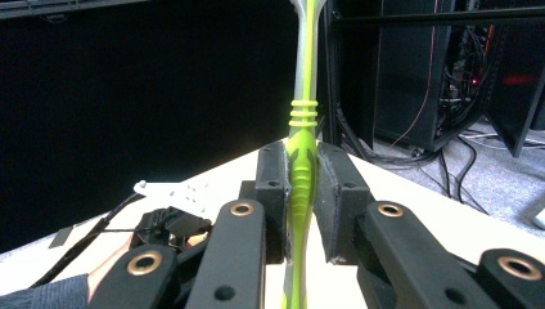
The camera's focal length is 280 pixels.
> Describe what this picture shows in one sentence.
A robot's dark gripper holds a green and clear toothbrush-like object over a white surface, with a black panel, cables and grey carpet in the background.
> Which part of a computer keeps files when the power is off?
The storage drive
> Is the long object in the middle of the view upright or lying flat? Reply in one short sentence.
It looks upright in the view.
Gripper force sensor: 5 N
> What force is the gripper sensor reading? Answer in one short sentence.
The gripper force sensor reads 5 N.
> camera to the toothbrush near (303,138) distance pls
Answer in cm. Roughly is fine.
10 centimetres
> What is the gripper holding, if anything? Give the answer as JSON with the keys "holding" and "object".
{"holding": true, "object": "green and clear toothbrush handle"}
